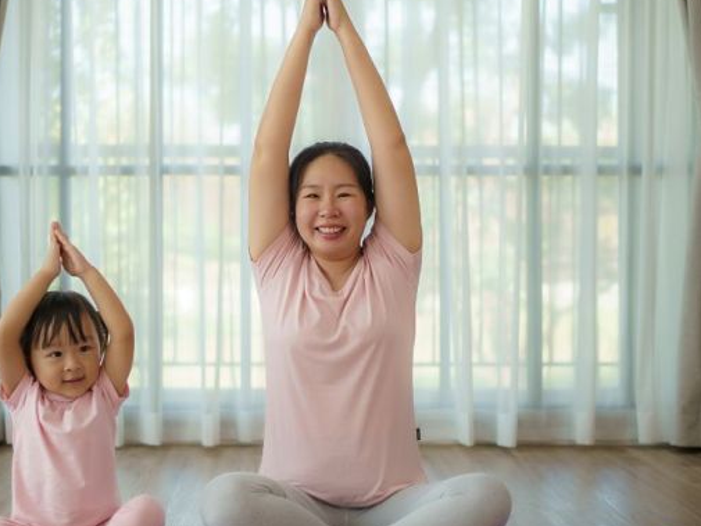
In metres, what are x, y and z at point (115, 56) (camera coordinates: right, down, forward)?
(-0.89, -0.79, 3.67)

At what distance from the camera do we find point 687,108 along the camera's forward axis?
3.79 metres

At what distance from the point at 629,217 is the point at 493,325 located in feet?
2.21

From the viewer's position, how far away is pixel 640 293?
3.75 m

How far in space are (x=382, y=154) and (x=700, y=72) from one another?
2.10 metres

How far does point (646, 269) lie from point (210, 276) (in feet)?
5.44

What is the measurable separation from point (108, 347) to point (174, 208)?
69.1 inches

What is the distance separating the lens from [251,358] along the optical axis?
370 centimetres

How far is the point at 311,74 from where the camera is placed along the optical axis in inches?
146

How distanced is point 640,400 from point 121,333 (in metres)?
2.38

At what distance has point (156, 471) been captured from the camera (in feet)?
10.5

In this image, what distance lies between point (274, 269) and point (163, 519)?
1.85 ft

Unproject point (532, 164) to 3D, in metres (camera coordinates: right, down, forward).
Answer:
(0.70, -0.38, 3.79)

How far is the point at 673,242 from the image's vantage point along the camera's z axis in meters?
3.79

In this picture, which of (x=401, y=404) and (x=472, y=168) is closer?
(x=401, y=404)

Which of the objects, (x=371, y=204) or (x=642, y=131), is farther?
(x=642, y=131)

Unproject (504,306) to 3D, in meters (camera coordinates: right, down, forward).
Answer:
(0.58, 0.16, 3.73)

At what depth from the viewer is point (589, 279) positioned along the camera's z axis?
375 centimetres

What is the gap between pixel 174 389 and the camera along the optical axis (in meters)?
3.70

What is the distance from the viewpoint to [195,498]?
283cm
